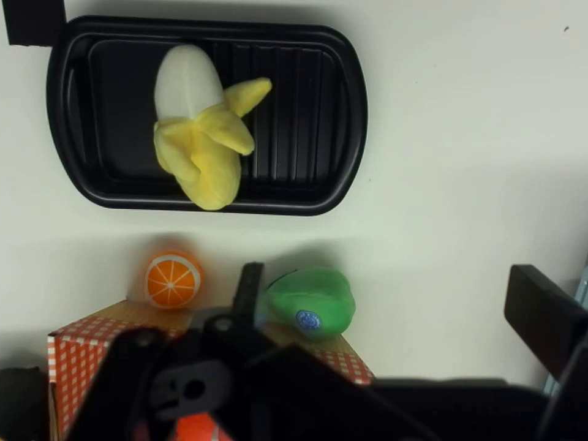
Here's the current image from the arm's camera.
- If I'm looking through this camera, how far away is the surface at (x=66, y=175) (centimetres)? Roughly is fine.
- 41 cm
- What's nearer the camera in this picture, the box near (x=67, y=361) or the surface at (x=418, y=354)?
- the box near (x=67, y=361)
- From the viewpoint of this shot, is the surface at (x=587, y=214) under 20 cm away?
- no
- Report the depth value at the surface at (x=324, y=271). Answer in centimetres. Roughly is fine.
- 41 cm
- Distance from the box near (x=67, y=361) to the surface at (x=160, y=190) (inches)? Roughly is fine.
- 6 in
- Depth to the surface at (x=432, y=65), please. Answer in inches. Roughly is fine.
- 15 in
